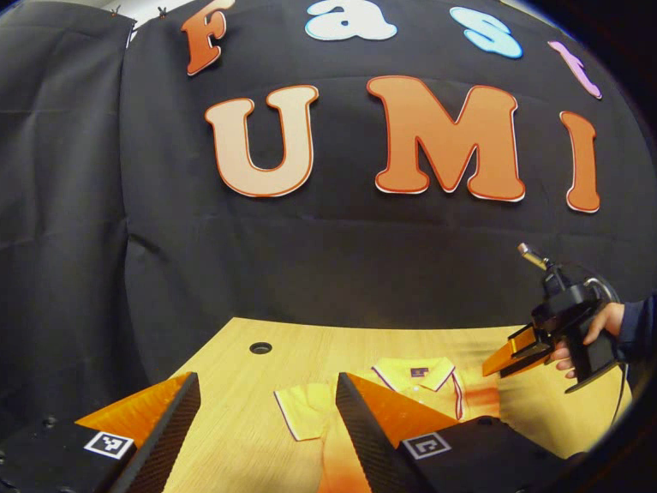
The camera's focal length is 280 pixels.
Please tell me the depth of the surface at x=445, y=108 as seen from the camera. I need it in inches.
Approximately 20.3 in

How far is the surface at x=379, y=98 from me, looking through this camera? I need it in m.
Approximately 0.538 m

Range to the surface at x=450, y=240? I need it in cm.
Approximately 60.4 cm

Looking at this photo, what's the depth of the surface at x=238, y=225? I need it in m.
Approximately 0.665 m

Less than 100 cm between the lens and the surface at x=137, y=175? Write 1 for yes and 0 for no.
1

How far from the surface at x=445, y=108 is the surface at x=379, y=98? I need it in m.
Approximately 0.156 m

